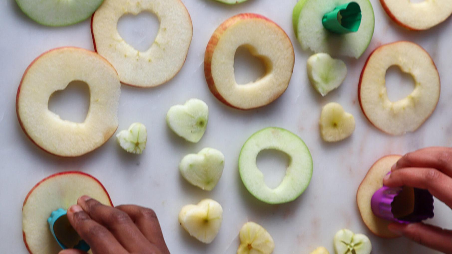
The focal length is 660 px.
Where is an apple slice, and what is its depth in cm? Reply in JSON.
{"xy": [58, 80], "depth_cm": 42.5}
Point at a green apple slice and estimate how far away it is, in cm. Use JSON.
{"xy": [293, 171], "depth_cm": 47.1}
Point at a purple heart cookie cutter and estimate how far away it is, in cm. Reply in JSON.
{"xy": [388, 200], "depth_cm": 47.0}
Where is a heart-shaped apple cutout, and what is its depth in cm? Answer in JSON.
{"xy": [203, 168], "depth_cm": 44.9}
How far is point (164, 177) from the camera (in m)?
0.453
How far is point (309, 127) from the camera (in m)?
0.483
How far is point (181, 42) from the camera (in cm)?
45.2
